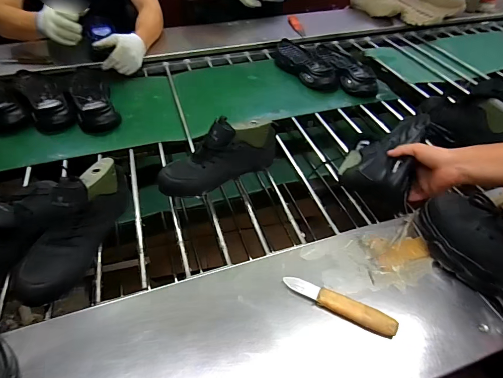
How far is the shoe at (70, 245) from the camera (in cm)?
52.9
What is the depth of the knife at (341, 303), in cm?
46.7
